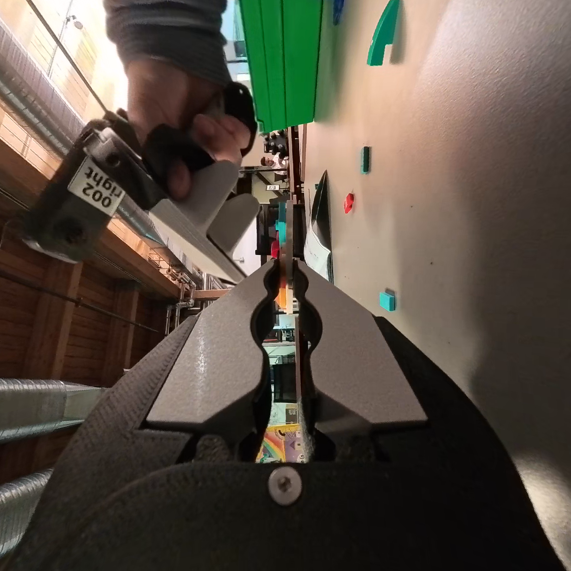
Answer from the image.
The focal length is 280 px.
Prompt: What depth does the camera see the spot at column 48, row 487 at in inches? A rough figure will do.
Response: 2 inches, roughly.

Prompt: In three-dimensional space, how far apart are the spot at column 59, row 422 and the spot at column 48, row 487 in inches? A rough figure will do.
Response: About 132 inches apart.

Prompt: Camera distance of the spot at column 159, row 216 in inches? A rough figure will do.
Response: 6 inches or so.

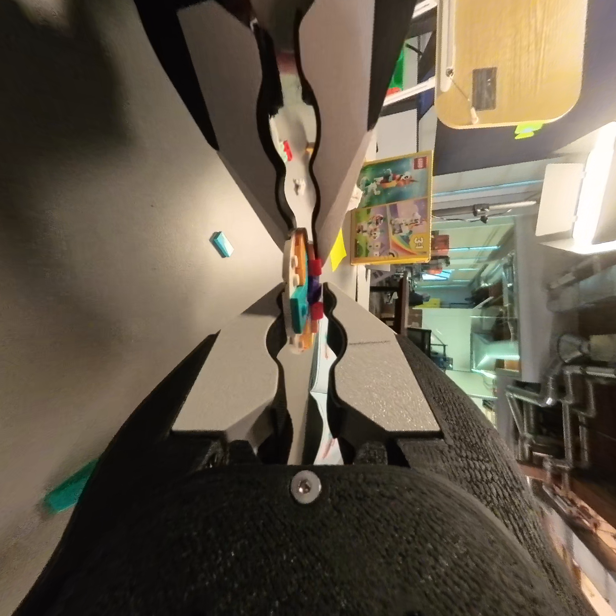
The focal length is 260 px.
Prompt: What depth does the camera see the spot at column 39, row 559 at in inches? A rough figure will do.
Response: 4 inches, roughly.

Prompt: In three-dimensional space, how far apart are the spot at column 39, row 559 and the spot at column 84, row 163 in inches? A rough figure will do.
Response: About 6 inches apart.

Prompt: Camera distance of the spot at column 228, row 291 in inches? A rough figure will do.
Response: 7 inches or so.

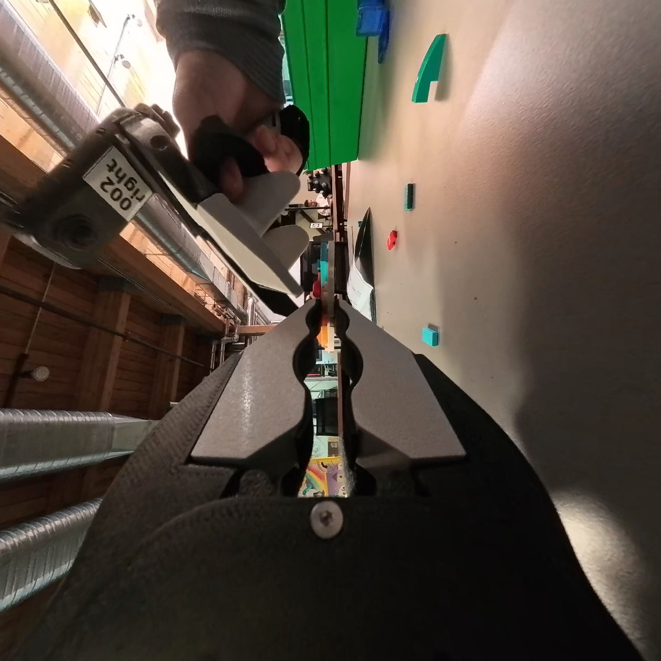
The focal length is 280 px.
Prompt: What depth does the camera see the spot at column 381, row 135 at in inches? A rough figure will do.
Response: 11 inches, roughly.

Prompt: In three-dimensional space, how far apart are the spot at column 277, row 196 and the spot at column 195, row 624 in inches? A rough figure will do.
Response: About 6 inches apart.

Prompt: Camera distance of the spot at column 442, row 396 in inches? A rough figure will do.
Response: 3 inches or so.

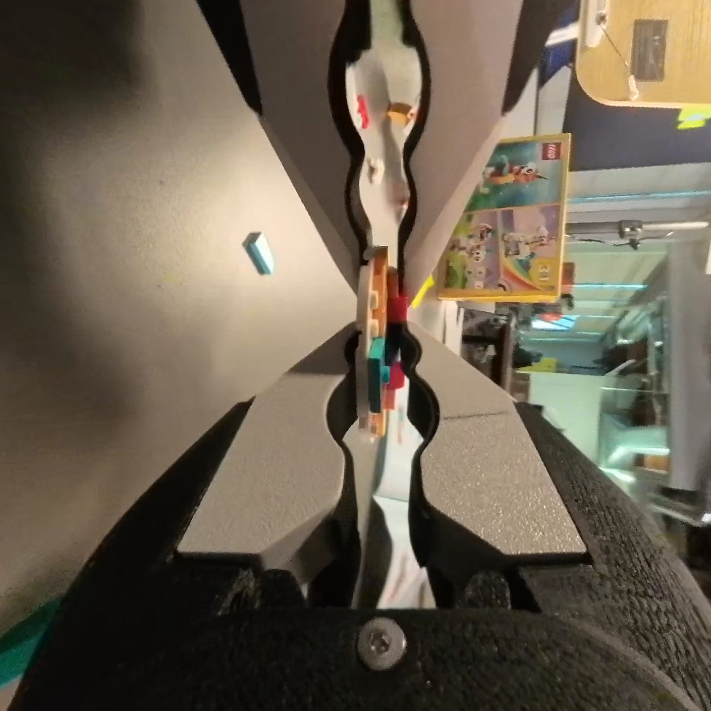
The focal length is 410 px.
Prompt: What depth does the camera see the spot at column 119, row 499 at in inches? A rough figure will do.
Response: 5 inches, roughly.

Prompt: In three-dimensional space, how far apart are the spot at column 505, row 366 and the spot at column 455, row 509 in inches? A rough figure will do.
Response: About 96 inches apart.

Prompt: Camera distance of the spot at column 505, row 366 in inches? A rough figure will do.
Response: 92 inches or so.

